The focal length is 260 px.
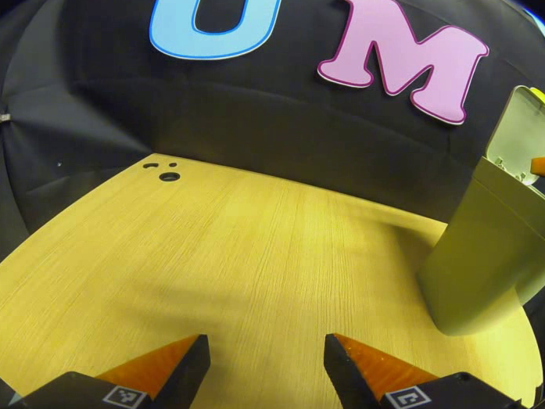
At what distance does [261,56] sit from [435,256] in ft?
1.895

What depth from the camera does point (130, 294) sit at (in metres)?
0.292

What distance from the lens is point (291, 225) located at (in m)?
0.520

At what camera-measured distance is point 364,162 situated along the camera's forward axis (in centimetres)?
57.7

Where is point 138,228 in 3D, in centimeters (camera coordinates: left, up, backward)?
(25.0, -4.6, -41.5)

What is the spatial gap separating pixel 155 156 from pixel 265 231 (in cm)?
45.3

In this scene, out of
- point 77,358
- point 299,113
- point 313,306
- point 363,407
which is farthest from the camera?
point 299,113

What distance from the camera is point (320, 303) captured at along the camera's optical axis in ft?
1.156

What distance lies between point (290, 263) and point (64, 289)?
38.1 cm

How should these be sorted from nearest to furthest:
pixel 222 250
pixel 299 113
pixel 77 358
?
pixel 77 358 < pixel 222 250 < pixel 299 113

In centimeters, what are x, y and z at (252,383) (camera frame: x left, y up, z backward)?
(2.1, -23.4, -21.9)

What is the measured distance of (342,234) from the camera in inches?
20.65

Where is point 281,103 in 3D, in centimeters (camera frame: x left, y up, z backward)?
(-2.2, 25.7, -51.8)

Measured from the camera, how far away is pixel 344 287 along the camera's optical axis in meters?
0.391

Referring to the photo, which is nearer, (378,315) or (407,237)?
(378,315)

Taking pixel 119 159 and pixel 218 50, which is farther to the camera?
pixel 119 159

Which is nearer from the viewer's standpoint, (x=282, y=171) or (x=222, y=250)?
(x=222, y=250)

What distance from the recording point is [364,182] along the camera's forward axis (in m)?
0.615

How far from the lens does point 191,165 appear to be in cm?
68.0

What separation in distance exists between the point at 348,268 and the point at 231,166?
1.399ft

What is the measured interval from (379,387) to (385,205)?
64.0 centimetres

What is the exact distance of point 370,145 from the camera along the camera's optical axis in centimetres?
54.5

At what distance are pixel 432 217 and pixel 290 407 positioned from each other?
0.680m
